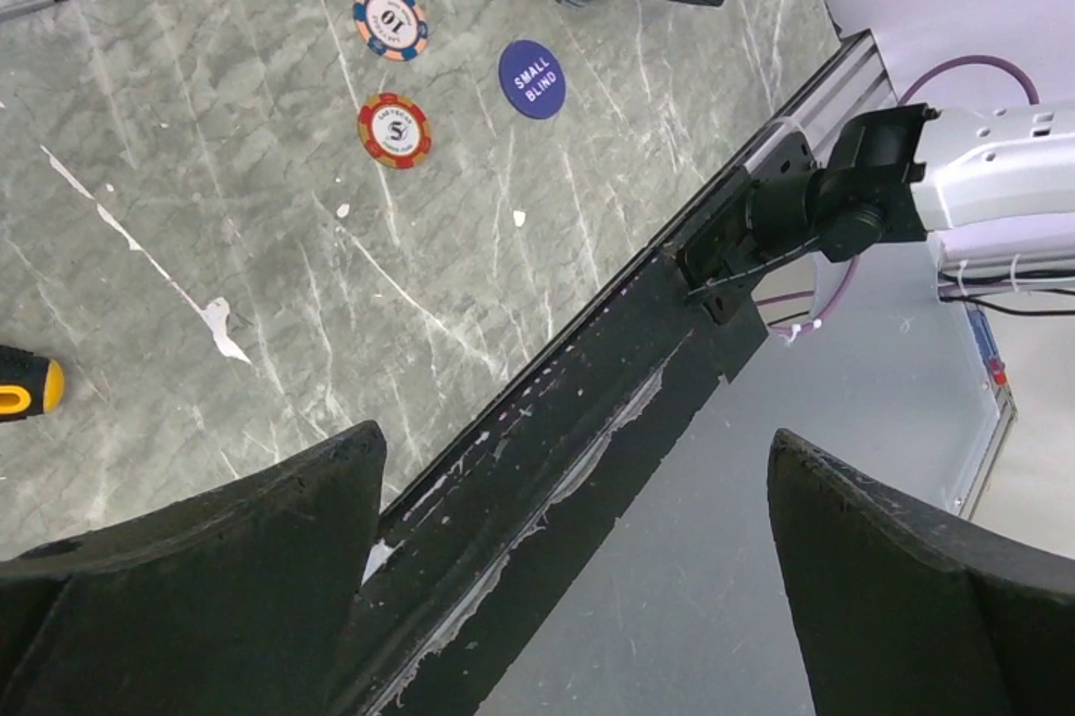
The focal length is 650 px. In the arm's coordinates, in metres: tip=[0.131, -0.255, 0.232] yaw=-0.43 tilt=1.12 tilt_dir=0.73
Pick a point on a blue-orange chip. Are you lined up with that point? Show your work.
Blue-orange chip: at (394, 36)
Going straight down, the gripper lands at: (306, 421)
Error right in the picture ~ 0.031 m
Error up in the picture ~ 0.209 m
Picture right, in the arm's axes = (cos(yaw), sin(yaw)) = (cos(-0.43), sin(-0.43)) = (0.909, -0.417)
Picture up, in the arm's axes = (-sin(yaw), cos(yaw)) = (0.417, 0.909)
Move = error right * picture right + error up * picture up = 0.031 * (0.909, -0.417) + 0.209 * (0.417, 0.909) = (0.115, 0.177) m
Target = tip + move = (0.131, -0.255) + (0.115, 0.177) = (0.246, -0.078) m
Length of the move = sqrt(0.115**2 + 0.177**2) = 0.211 m
Lined up (within 0.02 m)? 0.211 >= 0.02, so no
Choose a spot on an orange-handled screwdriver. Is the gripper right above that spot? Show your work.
Orange-handled screwdriver: at (15, 376)
Going straight down, the gripper lands at: (306, 421)
Error right in the picture ~ -0.108 m
Error up in the picture ~ 0.017 m
Picture right, in the arm's axes = (cos(yaw), sin(yaw)) = (cos(-0.43), sin(-0.43)) = (0.909, -0.417)
Picture up, in the arm's axes = (-sin(yaw), cos(yaw)) = (0.417, 0.909)
Move = error right * picture right + error up * picture up = -0.108 * (0.909, -0.417) + 0.017 * (0.417, 0.909) = (-0.091, 0.060) m
Target = tip + move = (0.131, -0.255) + (-0.091, 0.060) = (0.040, -0.195) m
Length of the move = sqrt((-0.091)**2 + 0.060**2) = 0.109 m
Lined up (within 0.02 m)? 0.109 >= 0.02, so no
